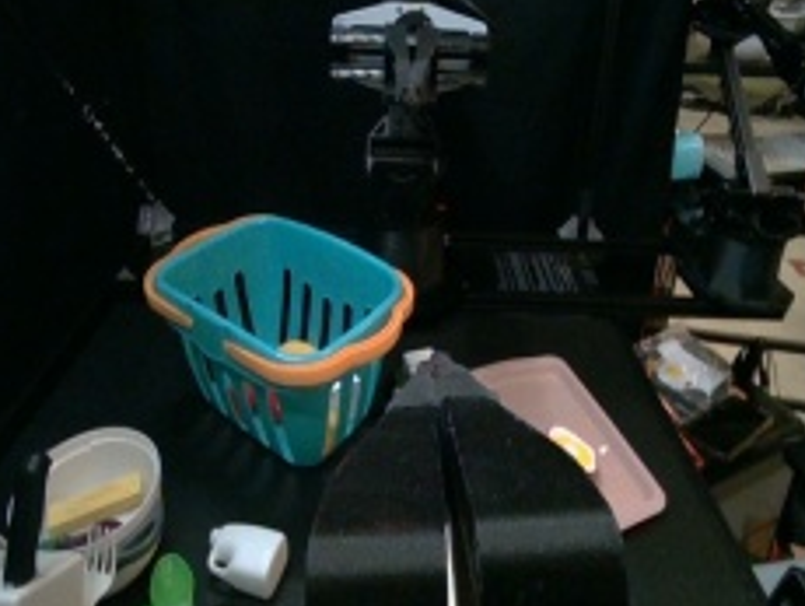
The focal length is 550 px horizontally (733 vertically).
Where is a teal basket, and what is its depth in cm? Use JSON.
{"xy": [285, 327], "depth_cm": 71.0}
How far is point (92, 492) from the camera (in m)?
0.493
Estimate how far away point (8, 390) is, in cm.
60.0
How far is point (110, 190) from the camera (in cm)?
79.2
